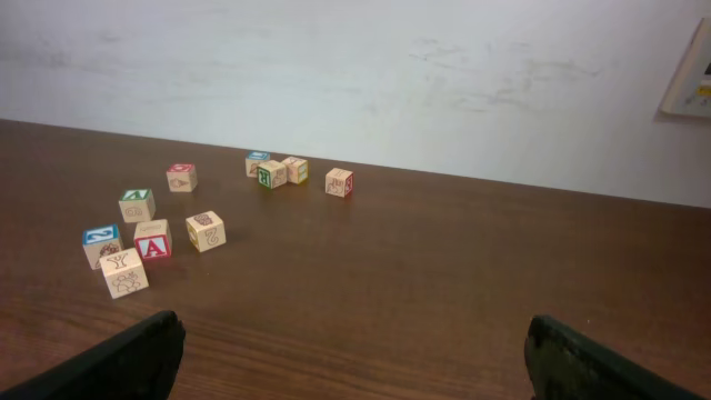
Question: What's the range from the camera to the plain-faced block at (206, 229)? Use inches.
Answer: I'd say 15.2 inches.

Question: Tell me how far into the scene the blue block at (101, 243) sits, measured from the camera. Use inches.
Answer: Approximately 13.8 inches.

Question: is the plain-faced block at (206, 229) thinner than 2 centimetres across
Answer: no

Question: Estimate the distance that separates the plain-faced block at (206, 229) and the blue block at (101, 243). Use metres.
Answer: Best guess: 0.096 metres.

